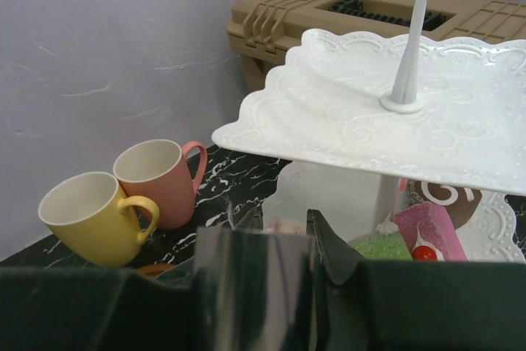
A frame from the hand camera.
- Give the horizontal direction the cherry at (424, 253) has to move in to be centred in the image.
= left
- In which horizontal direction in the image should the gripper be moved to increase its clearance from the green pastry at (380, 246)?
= left
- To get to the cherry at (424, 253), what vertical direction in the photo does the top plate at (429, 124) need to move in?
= down
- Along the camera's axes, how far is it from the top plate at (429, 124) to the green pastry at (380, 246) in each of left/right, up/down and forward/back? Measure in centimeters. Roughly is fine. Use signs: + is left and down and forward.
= +1, +7, +4
